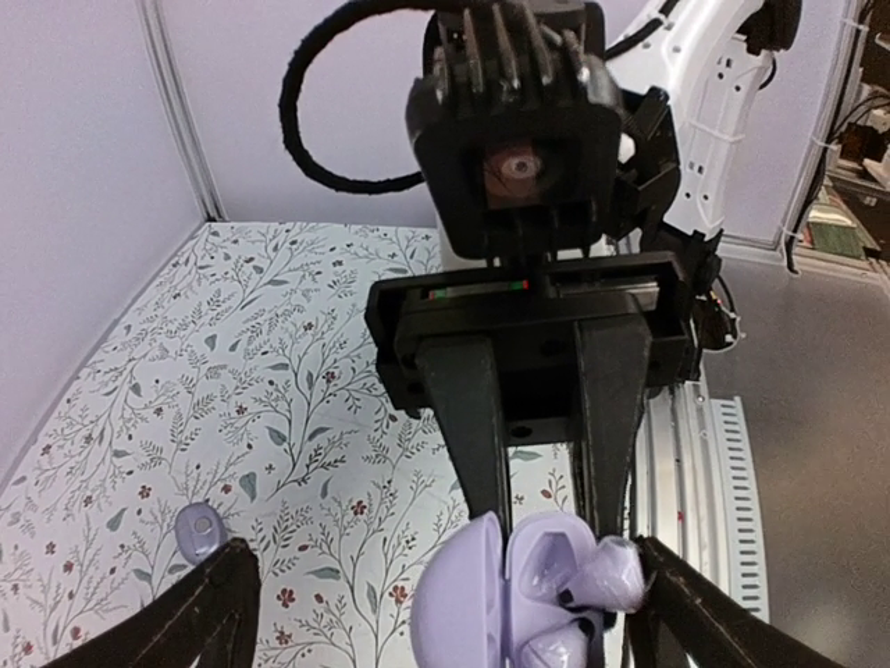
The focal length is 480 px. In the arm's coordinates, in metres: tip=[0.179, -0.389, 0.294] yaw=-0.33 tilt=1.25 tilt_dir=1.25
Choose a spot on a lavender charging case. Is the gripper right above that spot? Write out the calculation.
Lavender charging case: at (483, 604)
Where the gripper would land: (442, 568)
Error right in the picture ≈ 0.008 m
Error up in the picture ≈ -0.012 m
Picture right, in the arm's axes = (cos(yaw), sin(yaw)) = (cos(-0.33), sin(-0.33)) = (0.946, -0.324)
Picture up, in the arm's axes = (-sin(yaw), cos(yaw)) = (0.324, 0.946)
Move = error right × picture right + error up × picture up = 0.008 × (0.946, -0.324) + (-0.012) × (0.324, 0.946) = (0.004, -0.014) m
Goal = tip + move = (0.179, -0.389) + (0.004, -0.014) = (0.183, -0.403) m
Distance to move = √(0.004² + (-0.014)²) = 0.015 m
Lined up (within 0.02 m)? 0.015 < 0.02, so yes
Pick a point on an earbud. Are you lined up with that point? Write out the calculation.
Earbud: at (607, 583)
Where the gripper would land: (442, 568)
Error right in the picture ≈ 0.033 m
Error up in the picture ≈ -0.009 m
Picture right, in the arm's axes = (cos(yaw), sin(yaw)) = (cos(-0.33), sin(-0.33)) = (0.946, -0.324)
Picture up, in the arm's axes = (-sin(yaw), cos(yaw)) = (0.324, 0.946)
Move = error right × picture right + error up × picture up = 0.033 × (0.946, -0.324) + (-0.009) × (0.324, 0.946) = (0.028, -0.019) m
Goal = tip + move = (0.179, -0.389) + (0.028, -0.019) = (0.207, -0.408) m
Distance to move = √(0.028² + (-0.019)²) = 0.034 m
Lined up (within 0.02 m)? 0.034 ≥ 0.02, so no
